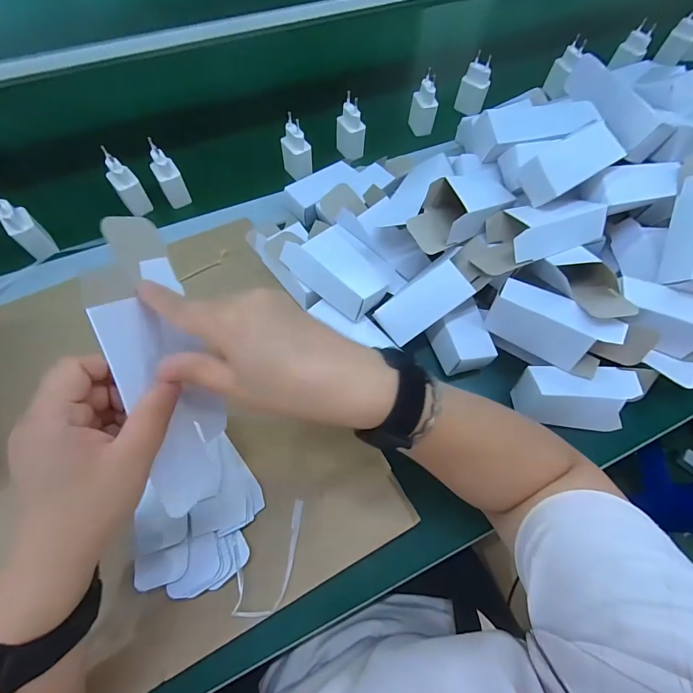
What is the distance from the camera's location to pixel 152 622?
0.28m

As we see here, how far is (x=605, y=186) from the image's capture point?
364 mm

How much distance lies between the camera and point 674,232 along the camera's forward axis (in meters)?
0.35

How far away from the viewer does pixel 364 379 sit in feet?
0.67

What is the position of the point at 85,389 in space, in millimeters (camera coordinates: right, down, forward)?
(-137, 22, 191)

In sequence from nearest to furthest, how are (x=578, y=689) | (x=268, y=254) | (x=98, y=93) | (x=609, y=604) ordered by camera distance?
1. (x=578, y=689)
2. (x=609, y=604)
3. (x=268, y=254)
4. (x=98, y=93)

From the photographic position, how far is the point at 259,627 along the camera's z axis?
276 mm

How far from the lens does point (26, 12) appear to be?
838 millimetres

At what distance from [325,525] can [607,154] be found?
0.43 meters

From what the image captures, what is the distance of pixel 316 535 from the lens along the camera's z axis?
1.011 feet

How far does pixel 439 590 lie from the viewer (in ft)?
1.36

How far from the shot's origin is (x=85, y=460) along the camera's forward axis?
179 millimetres

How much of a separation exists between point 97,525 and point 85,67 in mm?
708

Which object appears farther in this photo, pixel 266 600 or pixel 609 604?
pixel 266 600

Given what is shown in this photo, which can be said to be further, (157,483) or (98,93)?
(98,93)

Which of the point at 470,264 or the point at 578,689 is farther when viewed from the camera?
the point at 470,264

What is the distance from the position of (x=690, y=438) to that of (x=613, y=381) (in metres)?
1.05

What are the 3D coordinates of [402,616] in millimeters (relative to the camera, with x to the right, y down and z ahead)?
(54, 263, 358)

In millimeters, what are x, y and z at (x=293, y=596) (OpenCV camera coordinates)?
(-41, 194, 285)

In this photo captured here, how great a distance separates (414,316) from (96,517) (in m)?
0.29

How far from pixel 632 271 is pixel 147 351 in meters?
0.46

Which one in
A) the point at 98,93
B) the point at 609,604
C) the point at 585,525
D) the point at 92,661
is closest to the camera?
the point at 609,604

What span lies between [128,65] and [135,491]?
27.55 inches
